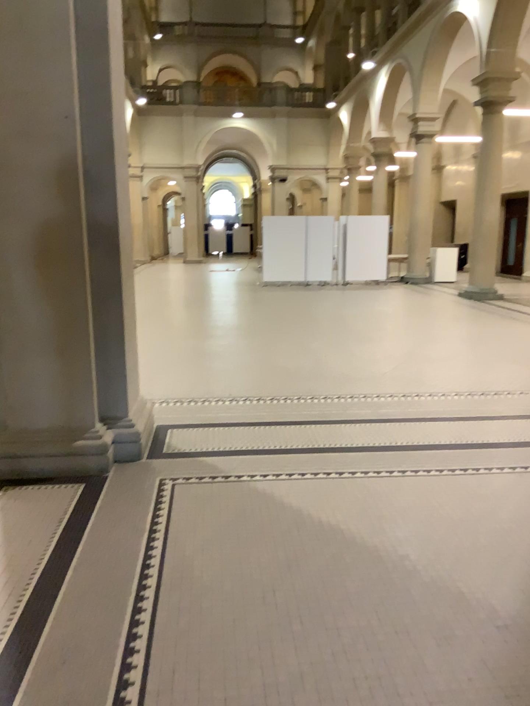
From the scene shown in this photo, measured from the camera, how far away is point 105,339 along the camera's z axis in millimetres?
3852

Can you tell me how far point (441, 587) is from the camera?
2.51 meters

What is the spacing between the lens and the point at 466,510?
127 inches

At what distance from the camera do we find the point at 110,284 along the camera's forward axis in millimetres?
3773

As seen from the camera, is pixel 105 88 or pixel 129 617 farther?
pixel 105 88

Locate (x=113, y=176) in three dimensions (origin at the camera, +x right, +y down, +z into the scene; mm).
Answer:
(-942, -1056, 3662)

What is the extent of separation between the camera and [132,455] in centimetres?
391

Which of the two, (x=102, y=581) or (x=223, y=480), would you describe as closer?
(x=102, y=581)

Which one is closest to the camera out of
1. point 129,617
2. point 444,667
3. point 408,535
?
point 444,667

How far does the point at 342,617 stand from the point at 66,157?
9.39ft

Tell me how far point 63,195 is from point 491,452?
3.26 meters

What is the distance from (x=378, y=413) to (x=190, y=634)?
2.94 meters

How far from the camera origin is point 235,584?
2.52m

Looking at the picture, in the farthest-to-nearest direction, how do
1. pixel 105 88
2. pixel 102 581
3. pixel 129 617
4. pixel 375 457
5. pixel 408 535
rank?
1. pixel 375 457
2. pixel 105 88
3. pixel 408 535
4. pixel 102 581
5. pixel 129 617

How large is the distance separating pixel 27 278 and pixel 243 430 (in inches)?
74.6

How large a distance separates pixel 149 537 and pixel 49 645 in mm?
810

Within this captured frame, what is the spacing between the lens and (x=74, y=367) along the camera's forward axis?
368cm

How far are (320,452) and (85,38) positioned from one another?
9.87ft

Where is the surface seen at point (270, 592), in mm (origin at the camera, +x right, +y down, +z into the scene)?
(28, 1044, 2465)

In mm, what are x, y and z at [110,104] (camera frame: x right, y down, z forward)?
(-942, -1478, 3596)

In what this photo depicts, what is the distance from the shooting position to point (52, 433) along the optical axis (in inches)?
146

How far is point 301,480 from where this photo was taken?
3627 mm

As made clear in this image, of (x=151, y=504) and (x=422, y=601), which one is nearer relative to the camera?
(x=422, y=601)
